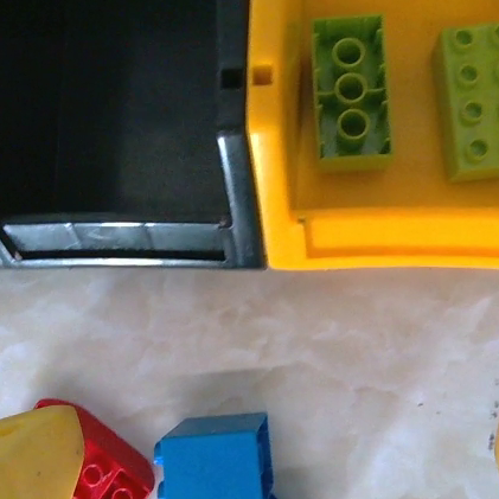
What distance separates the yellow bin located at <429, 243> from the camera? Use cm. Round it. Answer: 18
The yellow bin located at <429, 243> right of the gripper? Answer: Yes.
